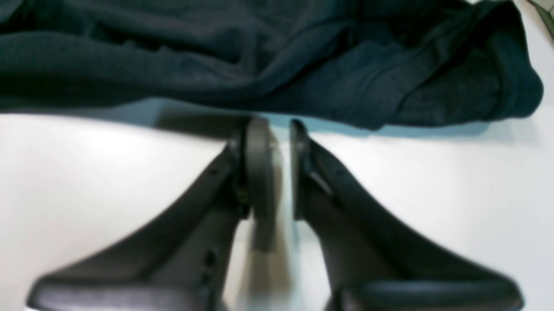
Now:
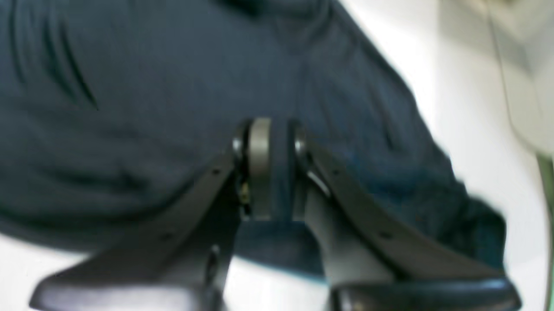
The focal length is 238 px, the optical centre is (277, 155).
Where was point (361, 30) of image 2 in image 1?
out of view
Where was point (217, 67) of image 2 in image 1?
out of view
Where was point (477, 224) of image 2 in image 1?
[501, 25]
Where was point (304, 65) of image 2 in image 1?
out of view
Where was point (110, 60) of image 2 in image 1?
out of view
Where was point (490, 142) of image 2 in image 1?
out of view
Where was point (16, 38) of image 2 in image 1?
out of view
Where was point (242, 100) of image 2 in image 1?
out of view
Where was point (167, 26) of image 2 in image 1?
out of view
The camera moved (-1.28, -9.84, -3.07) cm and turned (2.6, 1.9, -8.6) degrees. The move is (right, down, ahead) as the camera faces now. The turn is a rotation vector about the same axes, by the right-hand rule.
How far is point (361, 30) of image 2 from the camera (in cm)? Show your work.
Match in image 1: out of view, so can't triangulate
Estimated depth ≈ 27.3 cm
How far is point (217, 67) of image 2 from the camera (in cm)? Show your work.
Match in image 1: out of view, so can't triangulate
Estimated depth ≈ 21.1 cm
